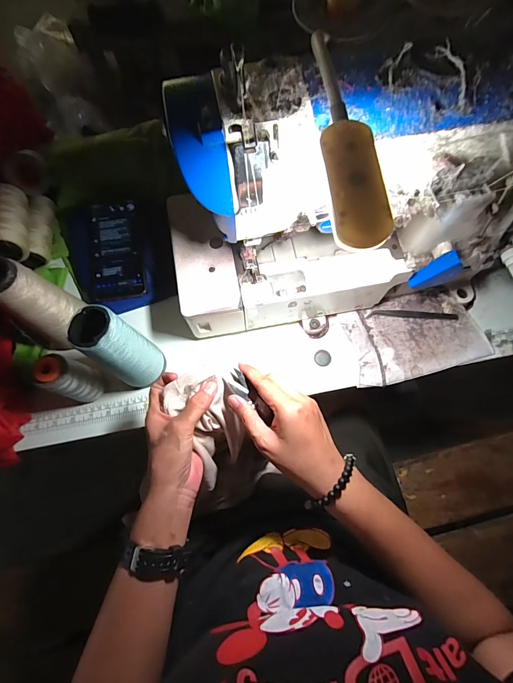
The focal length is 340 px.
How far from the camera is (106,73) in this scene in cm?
127.0

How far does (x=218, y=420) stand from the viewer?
1.220 ft

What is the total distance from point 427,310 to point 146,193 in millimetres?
475

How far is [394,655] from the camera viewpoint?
0.222 m

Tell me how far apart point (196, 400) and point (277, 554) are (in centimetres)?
18.7

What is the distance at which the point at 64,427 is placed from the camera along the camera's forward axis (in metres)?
0.489

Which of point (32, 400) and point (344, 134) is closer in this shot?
point (344, 134)

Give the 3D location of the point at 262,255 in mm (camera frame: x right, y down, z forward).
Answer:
(7, -112, 448)

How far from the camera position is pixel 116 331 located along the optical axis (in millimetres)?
356

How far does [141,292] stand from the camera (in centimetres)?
51.7

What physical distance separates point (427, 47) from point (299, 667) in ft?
1.424

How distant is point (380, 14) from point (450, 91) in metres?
0.312

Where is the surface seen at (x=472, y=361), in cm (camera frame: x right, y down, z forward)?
(32.3, 3.0, 51.3)

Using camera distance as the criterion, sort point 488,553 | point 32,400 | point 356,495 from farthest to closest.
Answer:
point 488,553 > point 32,400 > point 356,495

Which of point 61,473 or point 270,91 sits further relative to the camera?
point 61,473

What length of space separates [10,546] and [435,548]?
53.04 inches

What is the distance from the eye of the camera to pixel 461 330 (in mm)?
527

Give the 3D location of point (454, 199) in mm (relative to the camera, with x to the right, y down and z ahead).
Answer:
(159, -115, 276)

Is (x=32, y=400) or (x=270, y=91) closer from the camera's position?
(x=270, y=91)

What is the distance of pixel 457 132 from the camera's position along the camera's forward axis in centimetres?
26.1

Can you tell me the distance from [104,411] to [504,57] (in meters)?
0.558

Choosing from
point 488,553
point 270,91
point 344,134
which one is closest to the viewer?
point 344,134

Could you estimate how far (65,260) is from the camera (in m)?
0.563
